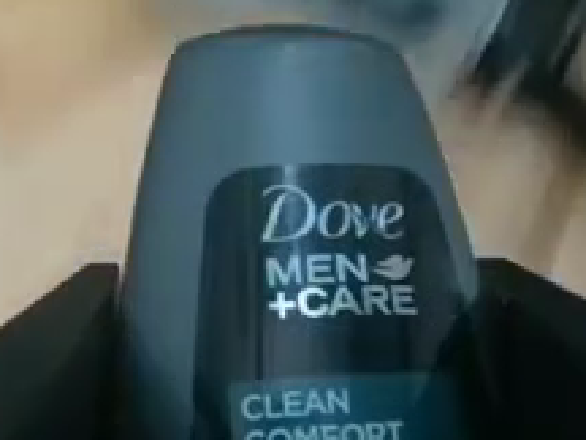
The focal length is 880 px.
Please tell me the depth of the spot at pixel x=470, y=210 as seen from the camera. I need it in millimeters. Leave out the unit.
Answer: 533
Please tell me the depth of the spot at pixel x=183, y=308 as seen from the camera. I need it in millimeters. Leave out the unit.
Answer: 98
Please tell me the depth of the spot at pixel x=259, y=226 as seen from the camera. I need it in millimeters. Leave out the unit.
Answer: 100
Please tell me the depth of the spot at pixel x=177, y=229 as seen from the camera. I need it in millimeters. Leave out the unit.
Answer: 103
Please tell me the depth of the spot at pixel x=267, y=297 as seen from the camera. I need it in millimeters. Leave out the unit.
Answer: 96
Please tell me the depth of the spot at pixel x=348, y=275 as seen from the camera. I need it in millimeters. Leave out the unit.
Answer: 97
